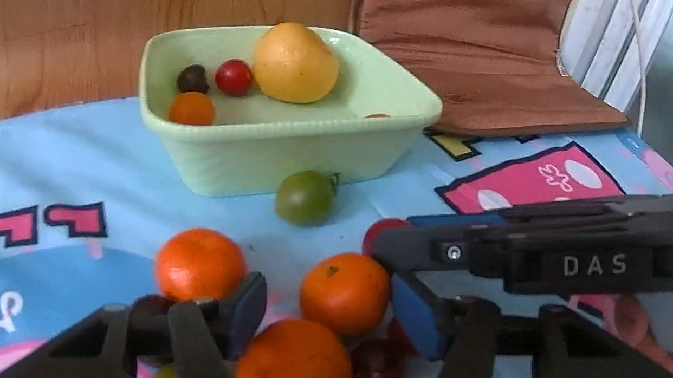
The width of the yellow citrus fruit at (296,68) is 6.5 cm.
The image puts the red tomato at (232,75) at a depth of 28.8 cm.
